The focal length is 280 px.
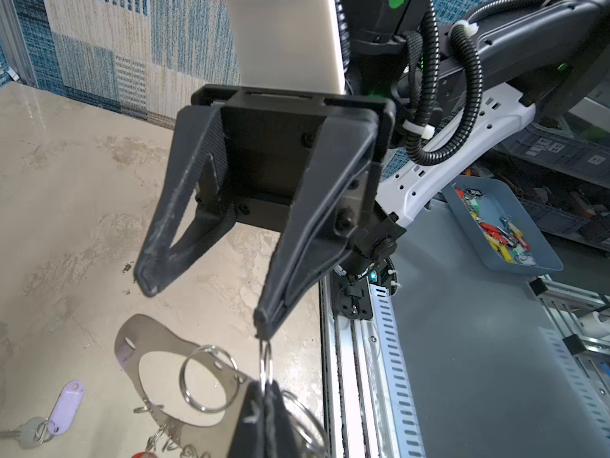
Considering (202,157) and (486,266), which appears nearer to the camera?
(202,157)

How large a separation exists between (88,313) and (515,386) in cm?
66.5

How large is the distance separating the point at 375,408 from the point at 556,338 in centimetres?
45.2

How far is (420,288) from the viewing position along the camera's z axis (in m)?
0.585

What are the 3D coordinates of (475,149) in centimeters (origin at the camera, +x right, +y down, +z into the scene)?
(21.0, -9.4, 39.6)

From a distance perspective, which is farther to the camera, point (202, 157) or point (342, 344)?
point (342, 344)

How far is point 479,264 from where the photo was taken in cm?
69.9

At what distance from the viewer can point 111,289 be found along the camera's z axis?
1.185 ft

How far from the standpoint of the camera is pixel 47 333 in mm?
302

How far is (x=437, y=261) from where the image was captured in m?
0.651

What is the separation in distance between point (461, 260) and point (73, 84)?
956 mm

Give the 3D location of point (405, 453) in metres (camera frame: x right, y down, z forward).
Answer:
(0.126, 0.271, 0.389)

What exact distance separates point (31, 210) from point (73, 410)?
29.3cm

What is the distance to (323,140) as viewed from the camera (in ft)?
0.375

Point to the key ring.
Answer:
[152, 335]

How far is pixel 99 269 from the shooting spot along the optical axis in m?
0.370

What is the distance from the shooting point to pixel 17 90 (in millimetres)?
515

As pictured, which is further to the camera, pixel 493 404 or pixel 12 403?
pixel 493 404
